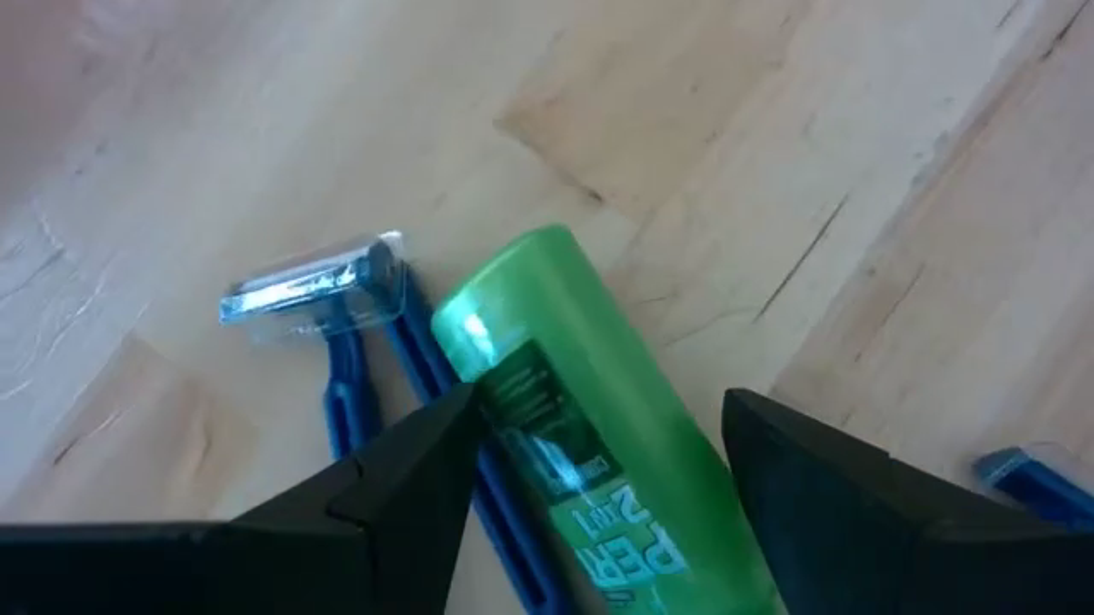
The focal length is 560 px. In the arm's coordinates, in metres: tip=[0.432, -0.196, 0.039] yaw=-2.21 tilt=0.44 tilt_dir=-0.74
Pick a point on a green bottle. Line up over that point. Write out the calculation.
Green bottle: at (590, 451)
Where the gripper would land: (602, 408)
Error right in the picture ~ -0.003 m
Error up in the picture ~ -0.007 m
Picture right, in the arm's axes = (cos(yaw), sin(yaw)) = (cos(-2.21), sin(-2.21)) = (-0.597, -0.803)
Picture up, in the arm's axes = (-sin(yaw), cos(yaw)) = (0.803, -0.597)
Move = error right * picture right + error up * picture up = -0.003 * (-0.597, -0.803) + (-0.007) * (0.803, -0.597) = (-0.004, 0.007) m
New position = tip + move = (0.432, -0.196) + (-0.004, 0.007) = (0.428, -0.189) m
Length of the move = sqrt((-0.004)**2 + 0.007**2) = 0.008 m
Lined up to begin with (within 0.02 m)? 0.008 < 0.02, so yes
